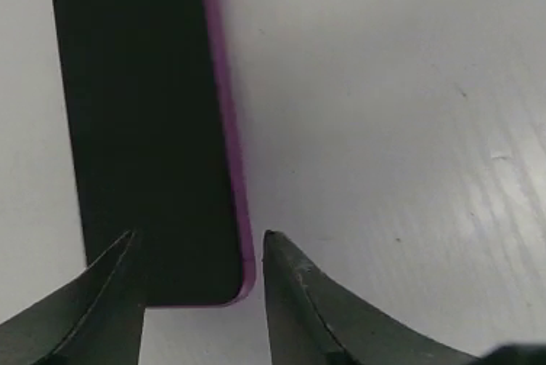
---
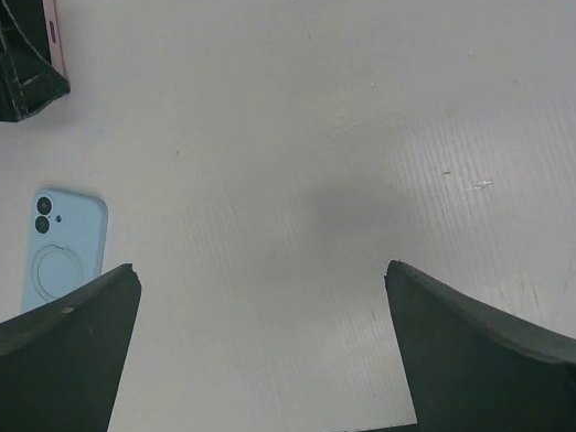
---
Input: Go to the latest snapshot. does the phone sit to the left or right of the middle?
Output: left
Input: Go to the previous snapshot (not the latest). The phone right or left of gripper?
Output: left
